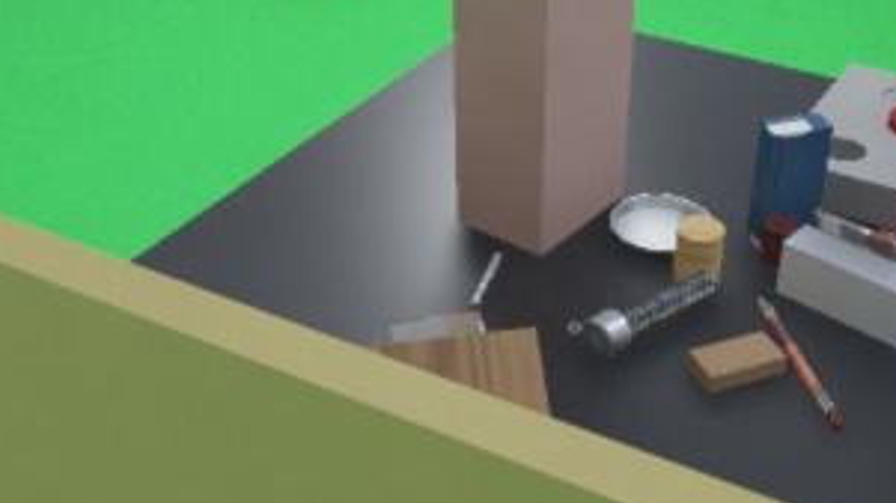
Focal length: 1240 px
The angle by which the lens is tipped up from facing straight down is 56°.
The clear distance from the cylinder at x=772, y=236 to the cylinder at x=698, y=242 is 1.6 in.
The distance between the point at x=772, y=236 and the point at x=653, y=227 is 4.1 in.
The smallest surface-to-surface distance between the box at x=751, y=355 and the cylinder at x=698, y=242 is 3.0 in.
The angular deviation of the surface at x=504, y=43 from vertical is 0°.
